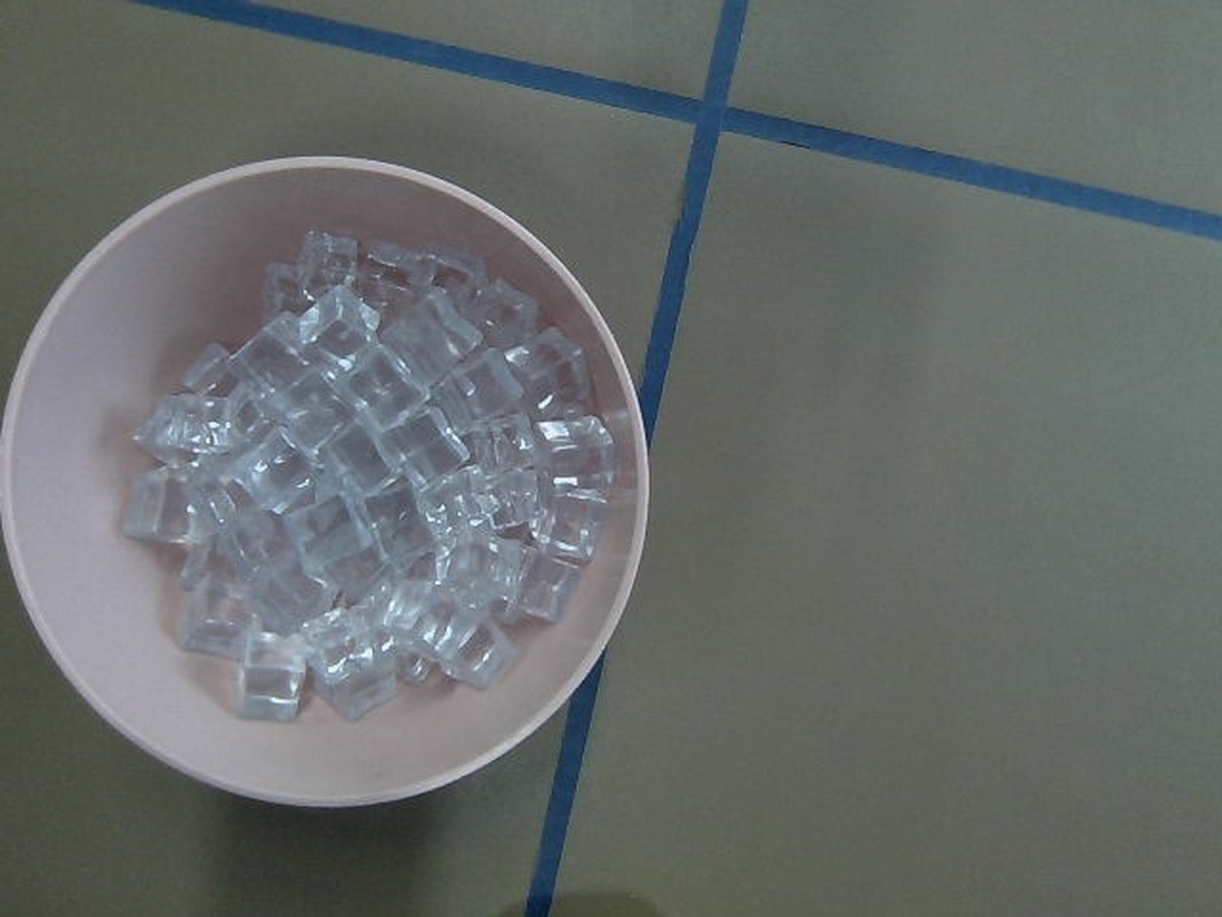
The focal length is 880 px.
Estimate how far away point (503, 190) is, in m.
0.37
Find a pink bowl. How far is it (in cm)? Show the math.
Location: (167, 285)
Edges: (323, 159), (323, 805)
Apparent size = 805 - 159 = 646 px
Physical size ≈ 19.9 cm
Distance from the camera = focal length × physical size / apparent size = 880 × 19.9 / 646 = 27.1 cm
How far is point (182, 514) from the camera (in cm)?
31.9
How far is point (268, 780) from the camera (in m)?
0.28
